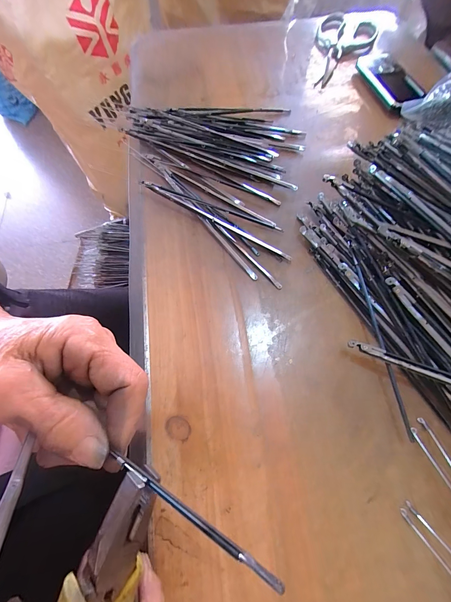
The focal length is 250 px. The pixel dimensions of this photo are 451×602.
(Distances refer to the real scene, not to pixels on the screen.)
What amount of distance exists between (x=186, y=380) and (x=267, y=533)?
0.116 m

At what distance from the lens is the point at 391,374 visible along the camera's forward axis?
213mm

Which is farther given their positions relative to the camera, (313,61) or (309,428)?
(313,61)

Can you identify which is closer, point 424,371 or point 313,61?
point 424,371

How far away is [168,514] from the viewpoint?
177mm

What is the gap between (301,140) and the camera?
33.8cm

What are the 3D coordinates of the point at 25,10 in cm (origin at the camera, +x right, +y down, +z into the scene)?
(-39.7, -57.7, 50.7)

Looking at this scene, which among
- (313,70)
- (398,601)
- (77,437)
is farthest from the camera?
(313,70)

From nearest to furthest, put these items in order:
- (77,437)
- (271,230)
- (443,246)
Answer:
(77,437) → (443,246) → (271,230)

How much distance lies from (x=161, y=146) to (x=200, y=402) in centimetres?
30.8

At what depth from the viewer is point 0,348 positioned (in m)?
0.126

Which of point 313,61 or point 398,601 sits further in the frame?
point 313,61

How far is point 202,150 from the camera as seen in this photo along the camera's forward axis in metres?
0.314

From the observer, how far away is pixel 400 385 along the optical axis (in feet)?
0.689

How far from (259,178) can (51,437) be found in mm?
306

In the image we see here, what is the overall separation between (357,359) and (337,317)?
0.040 m

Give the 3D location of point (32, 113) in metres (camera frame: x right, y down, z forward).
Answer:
(-1.016, -0.984, 1.341)

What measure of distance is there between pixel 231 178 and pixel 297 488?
31.0 centimetres

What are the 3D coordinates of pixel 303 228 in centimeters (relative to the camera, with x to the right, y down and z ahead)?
(8.2, -7.6, 26.7)

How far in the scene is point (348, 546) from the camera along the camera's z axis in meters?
0.168

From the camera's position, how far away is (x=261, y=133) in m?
0.339

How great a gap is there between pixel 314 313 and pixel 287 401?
0.272ft

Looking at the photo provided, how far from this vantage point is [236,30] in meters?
0.471
